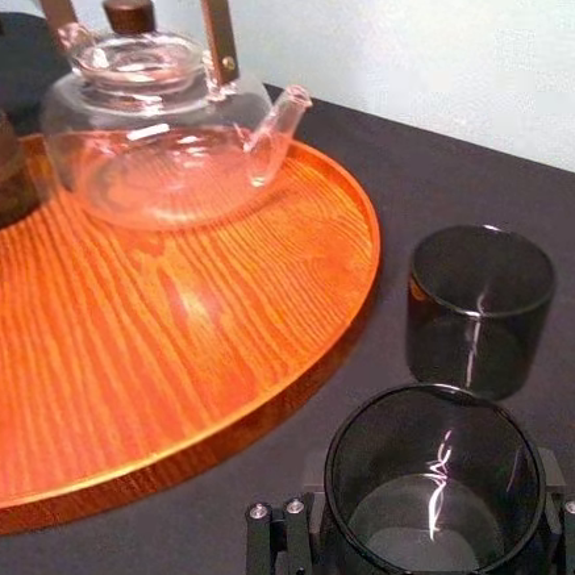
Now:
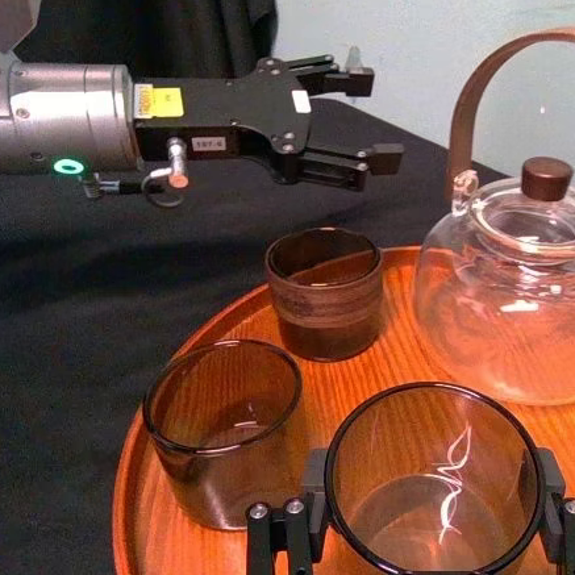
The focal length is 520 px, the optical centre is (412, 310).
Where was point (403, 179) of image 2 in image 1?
hidden
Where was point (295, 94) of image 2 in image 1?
out of view
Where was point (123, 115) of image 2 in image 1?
out of view
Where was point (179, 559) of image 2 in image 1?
out of view
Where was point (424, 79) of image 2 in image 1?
out of view
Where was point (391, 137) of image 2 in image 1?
hidden
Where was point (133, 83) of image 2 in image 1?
out of view
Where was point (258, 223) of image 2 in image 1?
out of view
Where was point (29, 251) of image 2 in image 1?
out of view
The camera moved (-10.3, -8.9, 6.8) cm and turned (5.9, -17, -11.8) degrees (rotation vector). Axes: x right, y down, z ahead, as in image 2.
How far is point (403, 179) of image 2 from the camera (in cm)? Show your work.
In image 1: hidden, so can't triangulate
Estimated depth ≈ 57.0 cm
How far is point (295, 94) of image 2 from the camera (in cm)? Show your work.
In image 1: out of view, so can't triangulate
Estimated depth ≈ 32.2 cm
